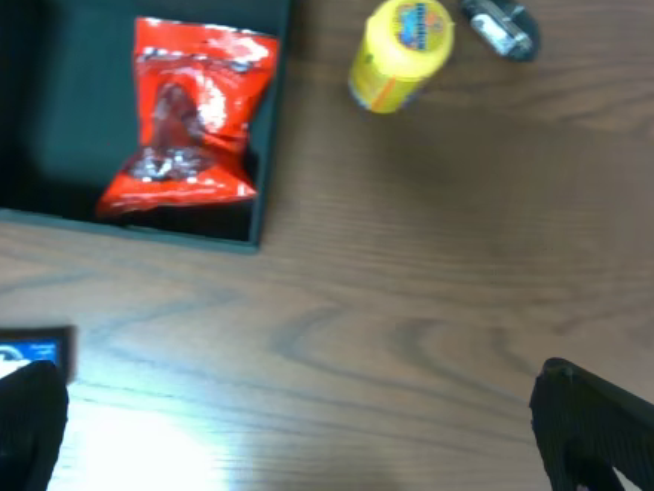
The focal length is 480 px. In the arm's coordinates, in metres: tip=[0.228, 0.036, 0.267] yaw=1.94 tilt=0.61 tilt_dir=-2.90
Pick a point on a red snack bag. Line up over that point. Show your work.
Red snack bag: pixel (205, 64)
Where the gripper would land: (263, 330)
Error right in the picture: about -0.046 m
Error up in the picture: about 0.191 m
Picture right, in the arm's axes = (cos(yaw), sin(yaw)) = (cos(1.94), sin(1.94)) = (-0.361, 0.933)
Picture up, in the arm's axes = (-sin(yaw), cos(yaw)) = (-0.933, -0.361)
Move = error right * picture right + error up * picture up = -0.046 * (-0.361, 0.933) + 0.191 * (-0.933, -0.361) = (-0.162, -0.112) m
Goal = tip + move = (0.228, 0.036) + (-0.162, -0.112) = (0.066, -0.076) m
Length of the move = sqrt((-0.162)^2 + (-0.112)^2) = 0.197 m
Lined up to begin with (within 0.02 m)? 0.197 >= 0.02, so no
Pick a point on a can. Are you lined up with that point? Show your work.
Can: pixel (405, 52)
Where the gripper would land: (263, 330)
Error right in the picture: about 0.085 m
Error up in the picture: about 0.179 m
Picture right, in the arm's axes = (cos(yaw), sin(yaw)) = (cos(1.94), sin(1.94)) = (-0.361, 0.933)
Picture up, in the arm's axes = (-sin(yaw), cos(yaw)) = (-0.933, -0.361)
Move = error right * picture right + error up * picture up = 0.085 * (-0.361, 0.933) + 0.179 * (-0.933, -0.361) = (-0.198, 0.015) m
Goal = tip + move = (0.228, 0.036) + (-0.198, 0.015) = (0.030, 0.051) m
Length of the move = sqrt((-0.198)^2 + 0.015^2) = 0.199 m
Lined up (within 0.02 m)? 0.199 >= 0.02, so no
